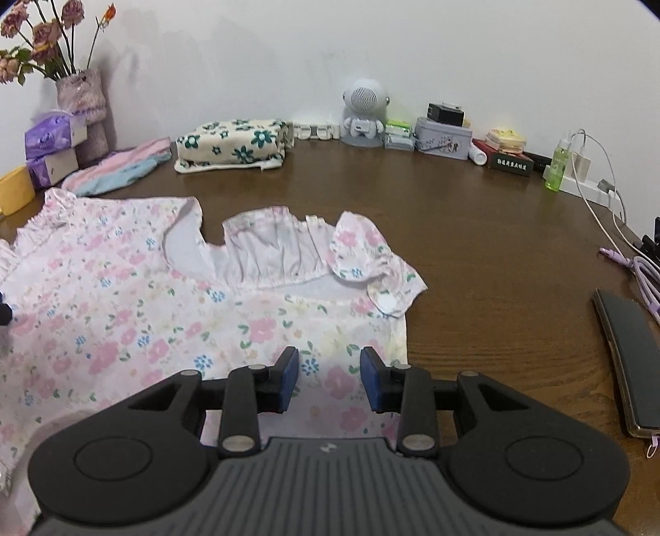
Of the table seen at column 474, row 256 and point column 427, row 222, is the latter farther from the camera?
Yes

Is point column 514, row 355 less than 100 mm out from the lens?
No

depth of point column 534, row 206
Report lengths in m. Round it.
0.38 m

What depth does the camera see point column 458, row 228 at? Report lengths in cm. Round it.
31 cm

